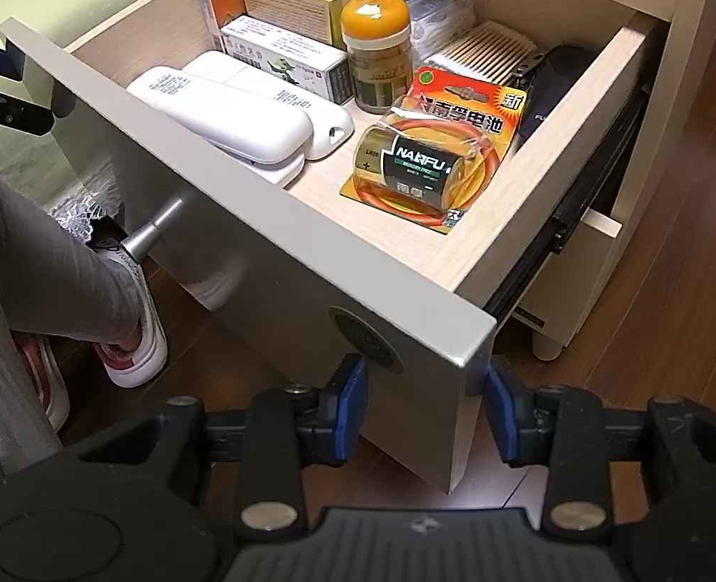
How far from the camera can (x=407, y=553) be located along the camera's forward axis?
5.4 centimetres

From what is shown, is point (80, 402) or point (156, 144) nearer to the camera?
point (156, 144)

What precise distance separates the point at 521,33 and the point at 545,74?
0.212 ft

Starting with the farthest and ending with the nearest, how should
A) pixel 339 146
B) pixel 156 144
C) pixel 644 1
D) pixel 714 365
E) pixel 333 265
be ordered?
pixel 714 365
pixel 339 146
pixel 644 1
pixel 156 144
pixel 333 265

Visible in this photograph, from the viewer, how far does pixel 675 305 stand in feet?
2.18

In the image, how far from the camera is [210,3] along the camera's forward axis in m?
0.38

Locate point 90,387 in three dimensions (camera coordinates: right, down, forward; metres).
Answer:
(-0.413, 0.157, 0.745)

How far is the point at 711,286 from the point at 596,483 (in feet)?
2.54

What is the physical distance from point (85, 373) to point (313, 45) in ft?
2.11

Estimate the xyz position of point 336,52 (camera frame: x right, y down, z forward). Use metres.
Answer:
(-0.018, -0.165, 0.350)

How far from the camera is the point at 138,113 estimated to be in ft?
0.64

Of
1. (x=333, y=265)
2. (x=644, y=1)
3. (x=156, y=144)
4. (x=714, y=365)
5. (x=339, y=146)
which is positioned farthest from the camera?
(x=714, y=365)

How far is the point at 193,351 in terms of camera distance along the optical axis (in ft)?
2.48

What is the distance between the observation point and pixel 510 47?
36.8 cm

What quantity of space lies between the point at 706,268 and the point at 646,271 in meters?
0.10

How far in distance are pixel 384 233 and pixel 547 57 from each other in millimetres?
183

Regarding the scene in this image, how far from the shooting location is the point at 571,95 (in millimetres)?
235

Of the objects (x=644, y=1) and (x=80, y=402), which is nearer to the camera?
(x=644, y=1)

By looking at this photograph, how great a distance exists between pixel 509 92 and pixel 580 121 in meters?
0.12

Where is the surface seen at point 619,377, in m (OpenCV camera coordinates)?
(0.331, 0.119, 0.628)

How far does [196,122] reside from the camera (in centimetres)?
33.4

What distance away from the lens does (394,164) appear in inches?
11.81

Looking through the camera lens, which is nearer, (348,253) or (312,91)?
(348,253)
